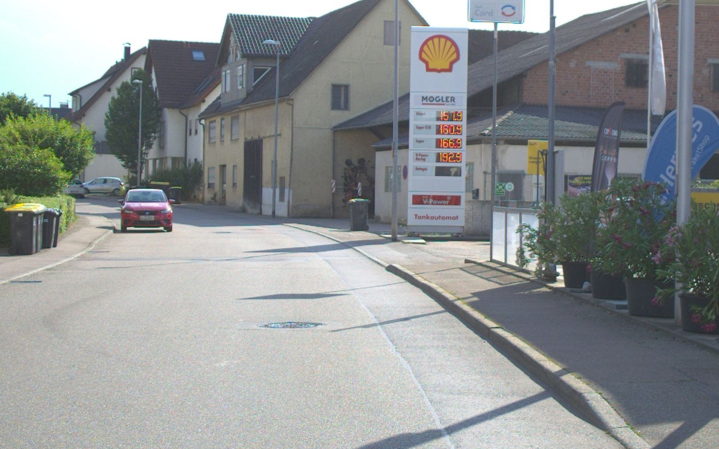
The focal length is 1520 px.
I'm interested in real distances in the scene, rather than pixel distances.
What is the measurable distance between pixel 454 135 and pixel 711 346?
1254 inches

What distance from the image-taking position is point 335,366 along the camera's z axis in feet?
42.8

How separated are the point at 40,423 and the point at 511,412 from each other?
10.5 feet

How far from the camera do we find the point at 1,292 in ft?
71.8

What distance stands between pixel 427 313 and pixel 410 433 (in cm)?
897

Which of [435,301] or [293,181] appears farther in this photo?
[293,181]

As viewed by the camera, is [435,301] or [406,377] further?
[435,301]

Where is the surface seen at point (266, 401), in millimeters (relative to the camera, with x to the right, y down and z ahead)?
(-667, 1265, 10944)

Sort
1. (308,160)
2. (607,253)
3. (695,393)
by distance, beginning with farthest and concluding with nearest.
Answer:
(308,160) → (607,253) → (695,393)

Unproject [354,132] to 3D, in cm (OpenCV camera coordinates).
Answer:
(-23, -437, 7231)

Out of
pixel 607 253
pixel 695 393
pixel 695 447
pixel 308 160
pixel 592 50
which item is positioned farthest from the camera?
pixel 308 160

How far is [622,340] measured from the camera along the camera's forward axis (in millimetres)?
13978

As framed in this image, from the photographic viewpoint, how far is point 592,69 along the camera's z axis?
6160 cm

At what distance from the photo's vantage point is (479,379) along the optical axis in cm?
1215

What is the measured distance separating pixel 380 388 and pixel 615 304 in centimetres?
657

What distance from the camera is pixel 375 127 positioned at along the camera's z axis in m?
72.5

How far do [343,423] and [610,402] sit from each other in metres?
1.78

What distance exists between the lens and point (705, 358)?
12.5m

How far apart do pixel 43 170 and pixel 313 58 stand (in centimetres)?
3012

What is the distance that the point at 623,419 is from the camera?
970 centimetres

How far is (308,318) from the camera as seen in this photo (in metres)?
17.7

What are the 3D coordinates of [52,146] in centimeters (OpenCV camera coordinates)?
(-1014, -255, 5006)

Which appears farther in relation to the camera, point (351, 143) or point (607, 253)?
point (351, 143)
